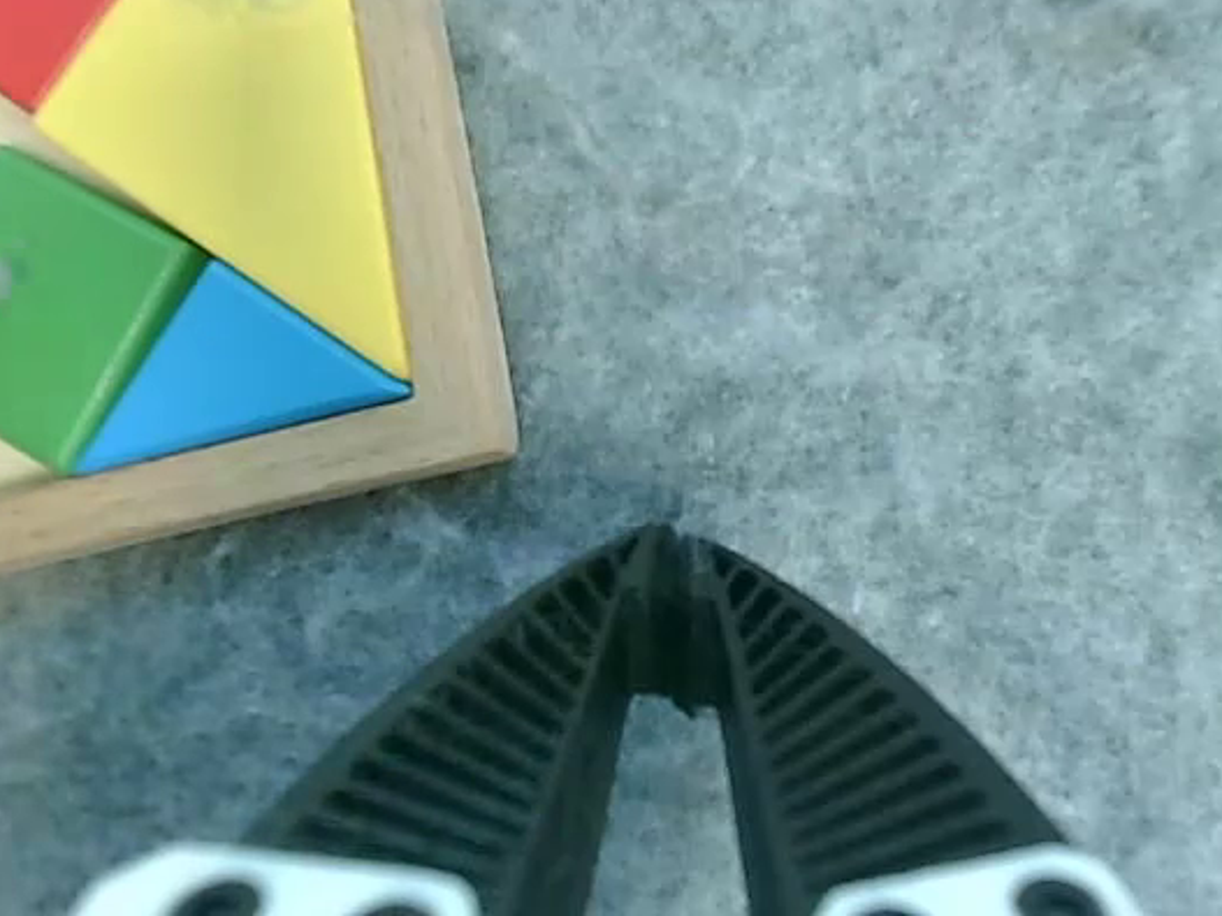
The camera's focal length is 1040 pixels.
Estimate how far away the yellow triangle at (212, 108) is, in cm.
14.8
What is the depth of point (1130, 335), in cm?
13.1
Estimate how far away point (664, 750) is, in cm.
13.1
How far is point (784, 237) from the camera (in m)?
0.14
